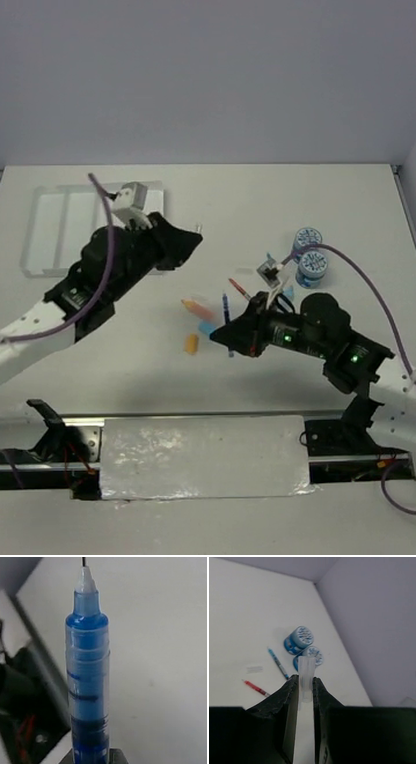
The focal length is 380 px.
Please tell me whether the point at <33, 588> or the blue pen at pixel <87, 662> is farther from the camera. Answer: The point at <33, 588>
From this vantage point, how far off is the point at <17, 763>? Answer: 50.6 cm
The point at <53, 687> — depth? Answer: 50.5 cm
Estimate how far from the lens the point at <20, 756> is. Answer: 50.2 cm
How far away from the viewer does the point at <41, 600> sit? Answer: 64.2 cm
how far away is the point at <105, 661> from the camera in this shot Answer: 8.9 cm
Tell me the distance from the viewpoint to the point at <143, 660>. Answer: 42.7 cm
